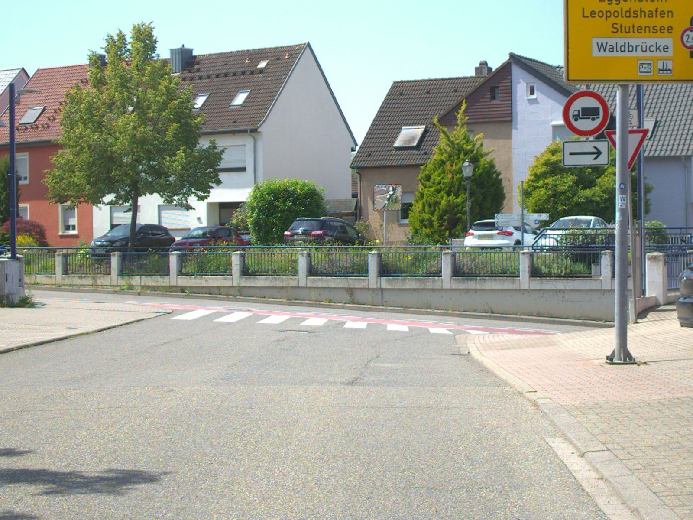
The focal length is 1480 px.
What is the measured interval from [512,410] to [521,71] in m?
55.4

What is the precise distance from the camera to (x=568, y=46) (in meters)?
18.5

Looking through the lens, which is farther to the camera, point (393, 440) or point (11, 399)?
point (11, 399)

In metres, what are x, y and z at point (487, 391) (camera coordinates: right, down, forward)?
(1.50, 1.38, 15.73)

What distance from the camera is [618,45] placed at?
18.5 meters

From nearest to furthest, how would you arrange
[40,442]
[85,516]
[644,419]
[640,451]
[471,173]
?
[85,516], [640,451], [40,442], [644,419], [471,173]

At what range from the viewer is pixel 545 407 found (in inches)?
533

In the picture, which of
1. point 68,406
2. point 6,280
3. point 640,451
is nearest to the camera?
point 640,451

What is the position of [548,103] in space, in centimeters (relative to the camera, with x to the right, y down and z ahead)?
(914, -700, 6701)

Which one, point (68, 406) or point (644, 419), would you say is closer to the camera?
point (644, 419)

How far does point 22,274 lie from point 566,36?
2091cm

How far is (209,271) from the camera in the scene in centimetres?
5177

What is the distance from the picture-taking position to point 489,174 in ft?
209

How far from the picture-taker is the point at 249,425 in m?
12.0

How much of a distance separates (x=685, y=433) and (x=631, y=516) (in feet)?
9.93

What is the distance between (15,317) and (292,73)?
50.4 m

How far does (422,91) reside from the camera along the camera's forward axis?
7455cm

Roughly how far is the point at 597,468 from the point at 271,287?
40503mm

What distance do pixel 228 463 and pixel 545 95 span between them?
58731 mm

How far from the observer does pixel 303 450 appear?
10.4m

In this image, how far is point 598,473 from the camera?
9727mm

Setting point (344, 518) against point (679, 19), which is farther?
point (679, 19)

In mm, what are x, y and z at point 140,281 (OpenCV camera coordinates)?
(-7311, 765, 52568)
